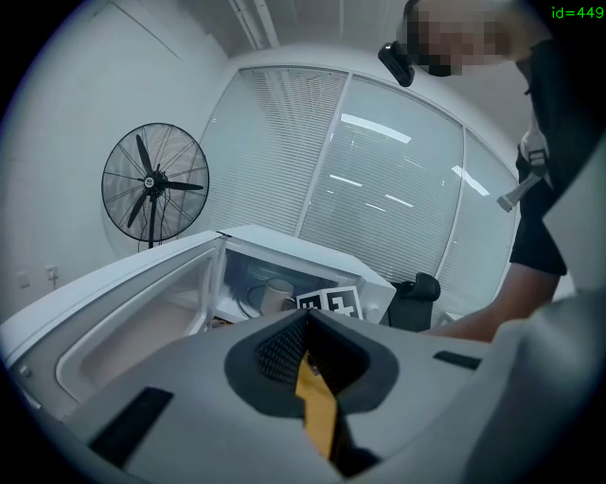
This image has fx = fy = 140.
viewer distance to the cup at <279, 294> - 36.8 cm
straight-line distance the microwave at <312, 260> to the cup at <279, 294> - 13.9 cm
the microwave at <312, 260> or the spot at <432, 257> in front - the microwave at <312, 260>
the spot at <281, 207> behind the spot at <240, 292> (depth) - 49.4 cm
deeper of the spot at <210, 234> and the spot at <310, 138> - the spot at <310, 138>
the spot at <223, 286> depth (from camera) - 38.4 cm
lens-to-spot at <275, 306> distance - 37.5 cm
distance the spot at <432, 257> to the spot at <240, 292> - 123.1 cm
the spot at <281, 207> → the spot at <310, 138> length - 52.0 cm
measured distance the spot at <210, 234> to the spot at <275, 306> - 25.3 cm
